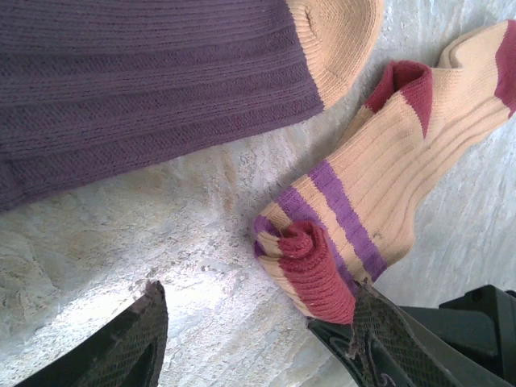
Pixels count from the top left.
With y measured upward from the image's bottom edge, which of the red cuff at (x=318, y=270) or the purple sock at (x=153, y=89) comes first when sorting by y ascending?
the red cuff

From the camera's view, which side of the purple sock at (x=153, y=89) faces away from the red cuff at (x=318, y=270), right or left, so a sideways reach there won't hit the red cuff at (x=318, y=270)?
left

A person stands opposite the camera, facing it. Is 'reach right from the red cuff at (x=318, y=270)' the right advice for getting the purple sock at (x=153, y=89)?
yes

